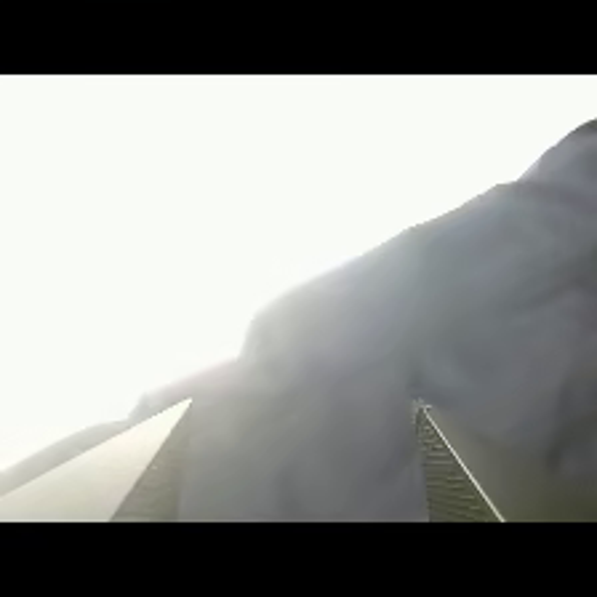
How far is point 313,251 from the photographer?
281mm

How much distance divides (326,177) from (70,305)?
124 millimetres

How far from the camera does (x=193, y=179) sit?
0.269 meters

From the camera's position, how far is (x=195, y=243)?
26.5cm

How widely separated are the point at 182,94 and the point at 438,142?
12.4 centimetres

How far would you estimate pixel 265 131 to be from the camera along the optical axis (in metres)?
0.280

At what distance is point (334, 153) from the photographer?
28.9cm

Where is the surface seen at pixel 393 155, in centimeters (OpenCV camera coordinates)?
(5.4, -7.2, 29.9)

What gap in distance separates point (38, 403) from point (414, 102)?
0.704 feet

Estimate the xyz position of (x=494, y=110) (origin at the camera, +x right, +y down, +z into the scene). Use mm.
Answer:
(108, -99, 319)

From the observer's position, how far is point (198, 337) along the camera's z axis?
259 millimetres

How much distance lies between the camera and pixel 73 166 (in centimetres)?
25.4

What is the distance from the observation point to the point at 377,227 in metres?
0.293

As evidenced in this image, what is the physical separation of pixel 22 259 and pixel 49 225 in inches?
0.67

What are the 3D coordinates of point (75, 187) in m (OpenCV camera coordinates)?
(-0.080, -0.048, 0.254)

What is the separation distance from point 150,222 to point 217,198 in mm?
30

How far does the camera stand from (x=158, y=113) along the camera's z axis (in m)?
0.265

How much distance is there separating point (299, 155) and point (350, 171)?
0.081 feet
